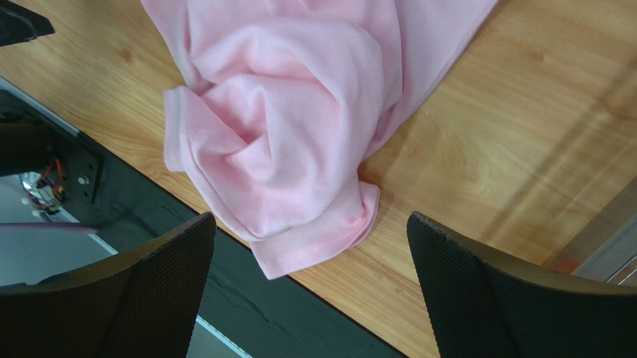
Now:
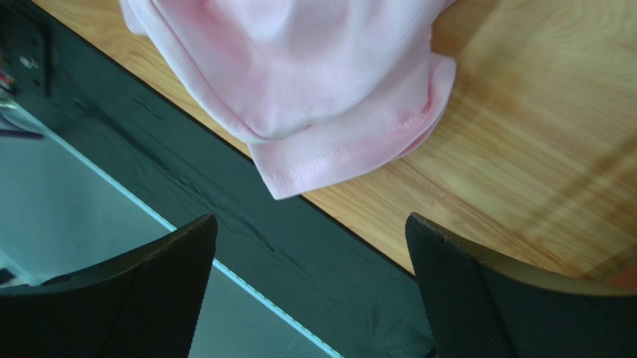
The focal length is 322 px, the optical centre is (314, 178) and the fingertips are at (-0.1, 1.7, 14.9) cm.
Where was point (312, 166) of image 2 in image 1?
[294, 254]
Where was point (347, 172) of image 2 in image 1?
[319, 257]
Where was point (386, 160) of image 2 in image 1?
[344, 247]
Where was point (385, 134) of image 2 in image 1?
[342, 231]
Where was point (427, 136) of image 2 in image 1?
[369, 231]
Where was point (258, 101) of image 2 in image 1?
[256, 214]
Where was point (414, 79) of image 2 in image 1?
[352, 198]
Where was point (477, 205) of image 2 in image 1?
[409, 277]
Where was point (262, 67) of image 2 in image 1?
[258, 194]
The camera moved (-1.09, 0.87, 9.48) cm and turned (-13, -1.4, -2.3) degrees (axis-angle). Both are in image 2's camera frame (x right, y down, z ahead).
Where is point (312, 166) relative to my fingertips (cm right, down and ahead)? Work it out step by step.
In image 1: (294, 254)
Lens distortion: small
Corrected for the turn = (294, 254) rotated by (13, 1.4, 2.3) degrees = (301, 179)
Disparity in y = 179 - 166 = 13 px
Pixels from centre = 179 - 178 = 1 px
Depth = (focal length * move down - pixels from centre * move ahead) / disparity = (322 * 0.87 - 1 * 9.48) / 13 = (280.14 - 9.48) / 13 = 270.66 / 13 = 20.8 cm
Right of the camera = (x - centre x) * depth / focal length = (312 - 314) * 20.8 / 322 = -0.1 cm
Down from the camera = (y - centre y) * depth / focal length = (166 - 178) * 20.8 / 322 = -0.8 cm
From the fingertips = (right, down, depth) - fingertips = (-0.1, -0.8, 20.8) - (-0.1, 1.7, 14.9) = (0.0, -2.5, 5.9) cm
Between the fingers? no
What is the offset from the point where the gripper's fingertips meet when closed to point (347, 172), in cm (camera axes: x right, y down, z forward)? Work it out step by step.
In image 1: (319, 257)
Lens distortion: small
Corrected for the turn = (319, 257) rotated by (13, 1.4, 2.3) degrees = (325, 183)
Disparity in x = 325 - 347 = -22 px
Pixels from centre = 325 - 314 = 11 px
Depth = (focal length * move right - pixels from centre * move ahead) / disparity = (322 * (-1.09) - 11 * 9.48) / (-22) = (-350.98 - 104.28) / (-22) = -455.26 / (-22) = 20.7 cm
Right of the camera = (x - centre x) * depth / focal length = (347 - 314) * 20.7 / 322 = 2.1 cm
Down from the camera = (y - centre y) * depth / focal length = (172 - 178) * 20.7 / 322 = -0.4 cm
From the fingertips = (right, down, depth) - fingertips = (2.1, -0.4, 20.7) - (-0.1, 1.7, 14.9) = (2.2, -2.1, 5.8) cm
Between the fingers? no
